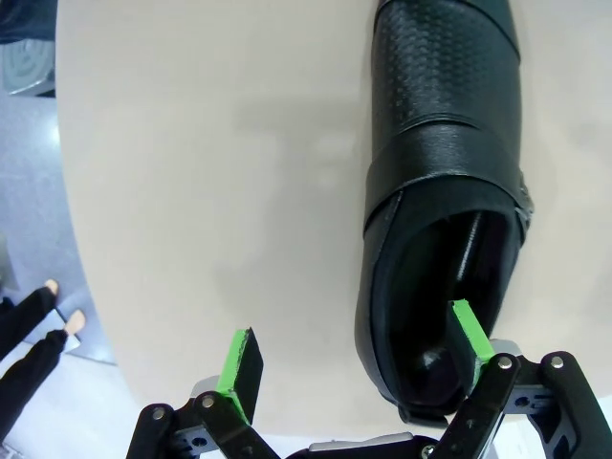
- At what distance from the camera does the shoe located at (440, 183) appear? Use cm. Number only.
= 11.6
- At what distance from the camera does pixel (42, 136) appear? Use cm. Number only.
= 108.0
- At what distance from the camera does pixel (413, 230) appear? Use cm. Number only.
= 12.2
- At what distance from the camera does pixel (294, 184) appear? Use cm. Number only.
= 20.8
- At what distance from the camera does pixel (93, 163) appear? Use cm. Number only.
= 20.9
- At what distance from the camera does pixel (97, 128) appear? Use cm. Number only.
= 19.9
